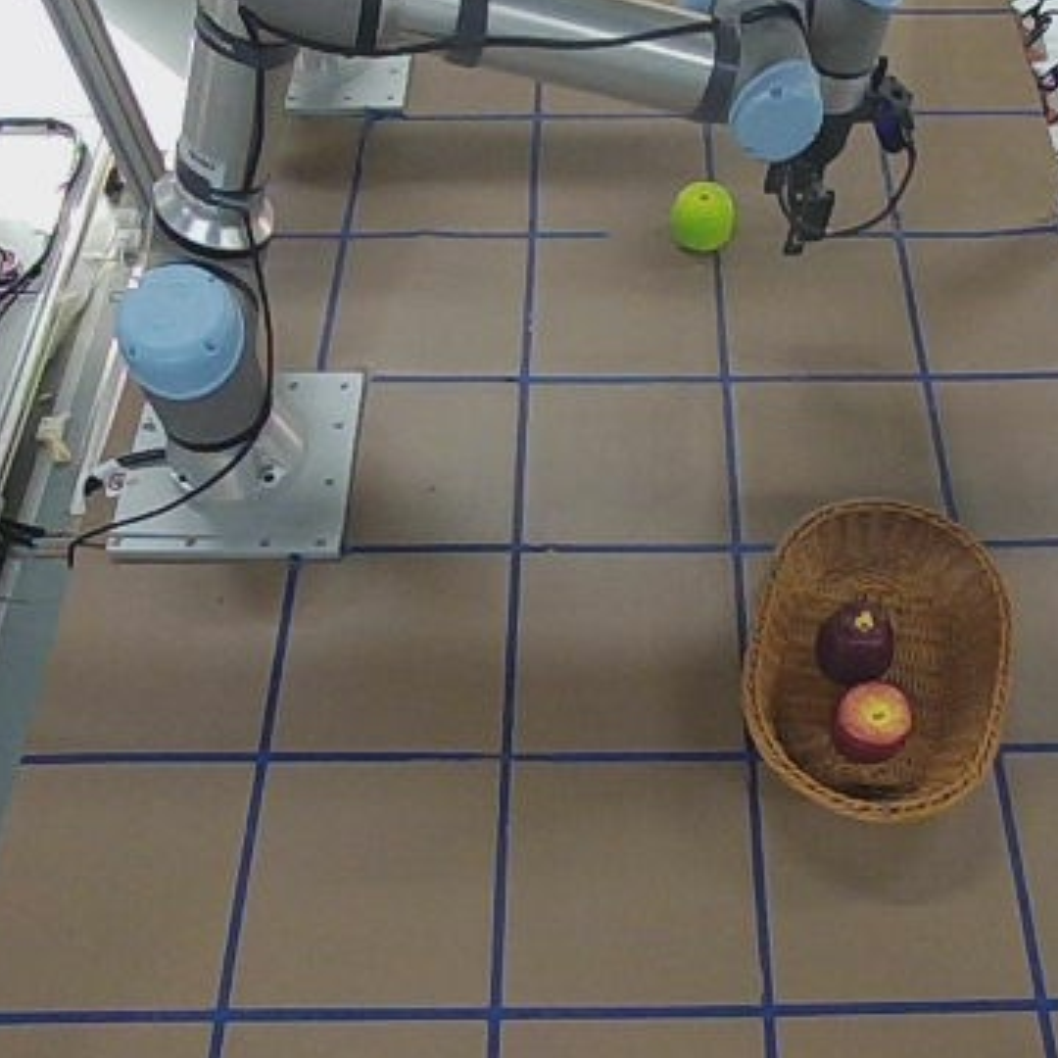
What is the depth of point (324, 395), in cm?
127.1
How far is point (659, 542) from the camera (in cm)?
118.5
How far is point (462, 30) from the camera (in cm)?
78.6
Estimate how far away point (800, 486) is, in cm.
122.2
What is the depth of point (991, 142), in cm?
150.7
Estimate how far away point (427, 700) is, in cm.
109.2
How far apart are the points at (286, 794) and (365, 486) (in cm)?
36.4
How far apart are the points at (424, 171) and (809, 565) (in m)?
0.805
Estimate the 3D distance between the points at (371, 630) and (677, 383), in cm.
46.7
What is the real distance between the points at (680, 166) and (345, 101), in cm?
49.1
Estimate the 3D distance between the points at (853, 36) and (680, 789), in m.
0.707
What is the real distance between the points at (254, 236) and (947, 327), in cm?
81.2
